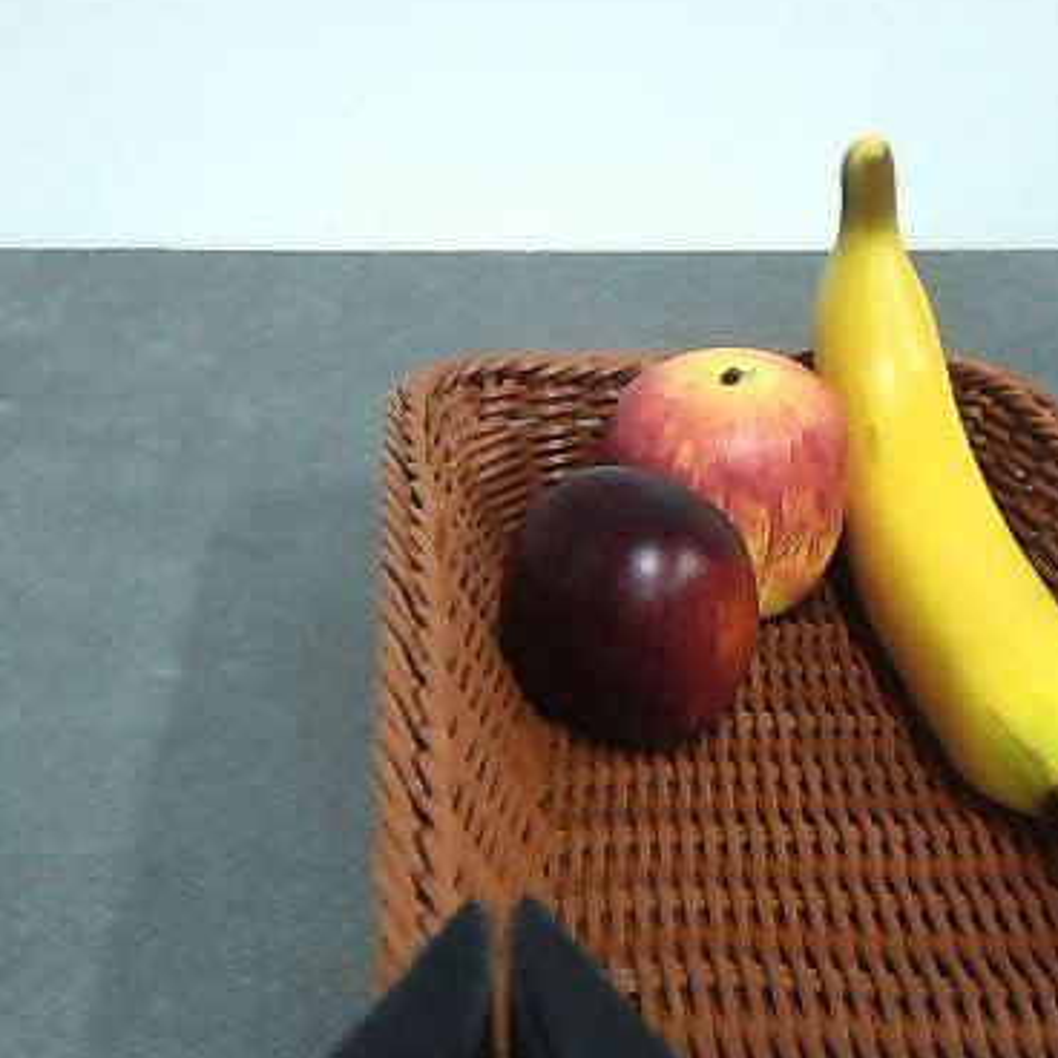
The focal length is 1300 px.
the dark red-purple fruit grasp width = 6 cm
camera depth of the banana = 29 cm
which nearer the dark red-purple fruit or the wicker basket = The wicker basket
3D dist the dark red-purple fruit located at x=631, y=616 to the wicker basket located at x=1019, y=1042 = 12 cm
